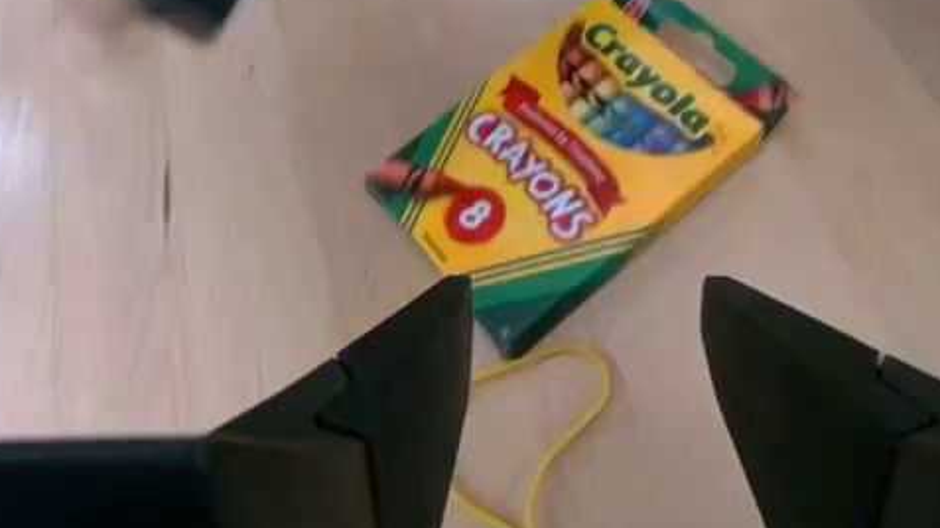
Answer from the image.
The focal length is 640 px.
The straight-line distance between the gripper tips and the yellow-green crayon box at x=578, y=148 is 3.4 inches.
